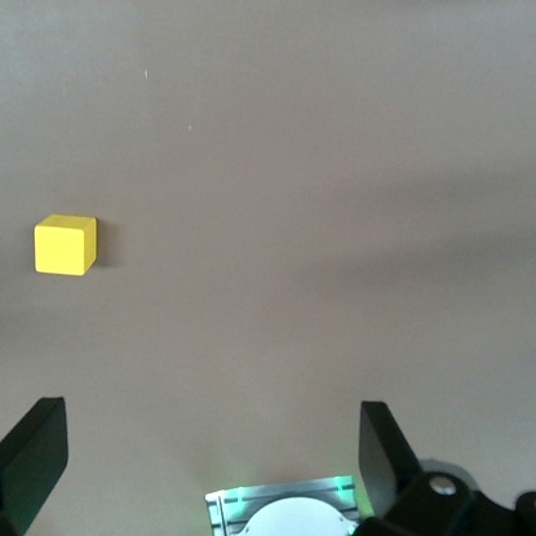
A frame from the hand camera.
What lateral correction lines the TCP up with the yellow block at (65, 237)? left: 171 mm
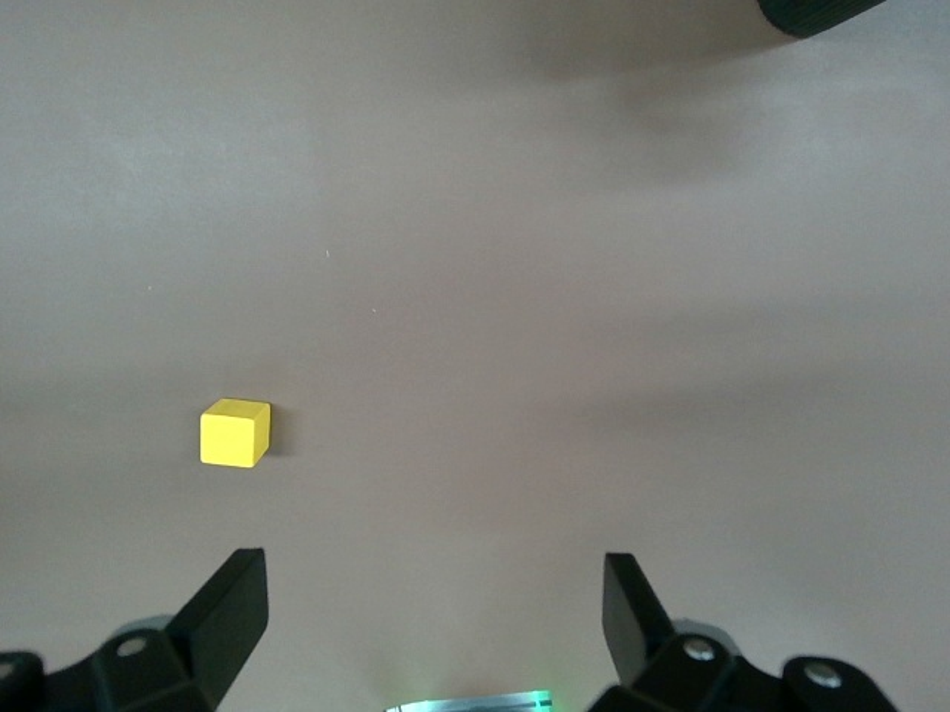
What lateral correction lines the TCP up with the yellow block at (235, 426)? left: 209 mm
